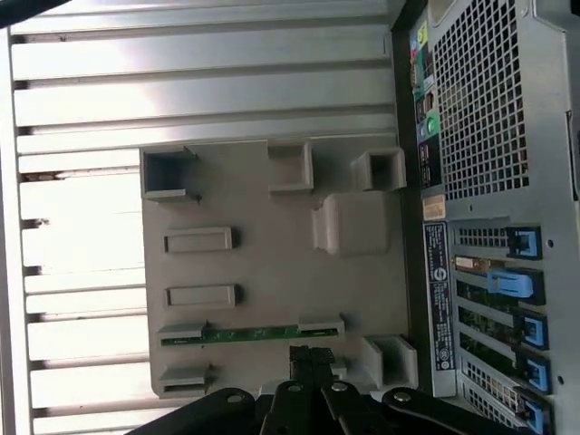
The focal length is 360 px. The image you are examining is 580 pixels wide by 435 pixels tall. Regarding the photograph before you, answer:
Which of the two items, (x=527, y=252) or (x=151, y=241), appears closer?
(x=527, y=252)

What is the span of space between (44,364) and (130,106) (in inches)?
9.12

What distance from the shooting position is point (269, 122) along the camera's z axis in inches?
12.10

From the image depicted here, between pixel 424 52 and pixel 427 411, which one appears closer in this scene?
pixel 427 411

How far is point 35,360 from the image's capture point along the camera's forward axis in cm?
30.1

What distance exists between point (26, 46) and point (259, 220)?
250mm

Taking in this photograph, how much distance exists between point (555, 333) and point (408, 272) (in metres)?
0.141

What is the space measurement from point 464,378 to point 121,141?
34.0 cm

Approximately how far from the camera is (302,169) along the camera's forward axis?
0.286m

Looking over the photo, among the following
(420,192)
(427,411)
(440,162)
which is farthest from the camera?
(420,192)

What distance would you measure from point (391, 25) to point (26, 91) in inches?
12.34

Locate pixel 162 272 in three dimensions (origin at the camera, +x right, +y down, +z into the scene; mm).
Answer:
(-104, 41, 297)

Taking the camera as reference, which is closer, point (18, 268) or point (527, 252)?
point (527, 252)

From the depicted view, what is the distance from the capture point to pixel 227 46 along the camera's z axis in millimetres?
308

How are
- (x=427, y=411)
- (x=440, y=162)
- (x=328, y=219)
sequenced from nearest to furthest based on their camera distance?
(x=427, y=411)
(x=328, y=219)
(x=440, y=162)

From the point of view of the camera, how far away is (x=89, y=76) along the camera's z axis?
306mm

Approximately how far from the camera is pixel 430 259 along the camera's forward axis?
0.292 metres

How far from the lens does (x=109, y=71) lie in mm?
306

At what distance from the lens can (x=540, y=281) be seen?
16.0 centimetres

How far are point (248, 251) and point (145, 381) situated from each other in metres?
0.141

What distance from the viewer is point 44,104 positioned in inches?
11.98

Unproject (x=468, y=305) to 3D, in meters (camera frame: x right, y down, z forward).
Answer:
(0.134, 0.062, 0.265)

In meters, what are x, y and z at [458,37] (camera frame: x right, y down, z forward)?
(0.106, -0.115, 0.221)
